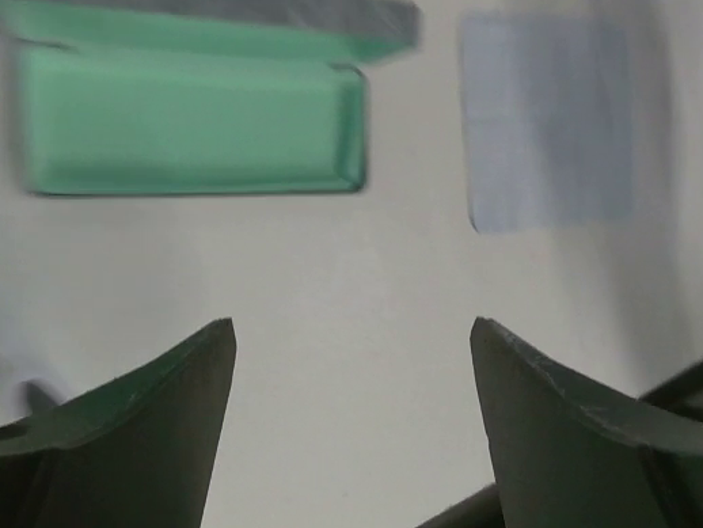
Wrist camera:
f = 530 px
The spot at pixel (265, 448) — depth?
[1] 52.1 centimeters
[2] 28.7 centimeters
[2] 28.7 centimeters
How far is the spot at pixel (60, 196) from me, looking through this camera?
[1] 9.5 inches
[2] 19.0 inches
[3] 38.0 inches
[1] 9.5 inches
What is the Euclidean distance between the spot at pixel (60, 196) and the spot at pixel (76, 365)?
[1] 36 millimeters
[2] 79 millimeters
[2] 79 millimeters
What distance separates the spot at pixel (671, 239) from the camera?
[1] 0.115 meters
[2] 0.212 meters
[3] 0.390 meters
[3] 0.390 meters
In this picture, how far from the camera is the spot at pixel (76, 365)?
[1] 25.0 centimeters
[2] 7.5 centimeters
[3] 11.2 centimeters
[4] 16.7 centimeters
[1] 25.0 centimeters
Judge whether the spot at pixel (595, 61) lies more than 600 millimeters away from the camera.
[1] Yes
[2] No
[2] No
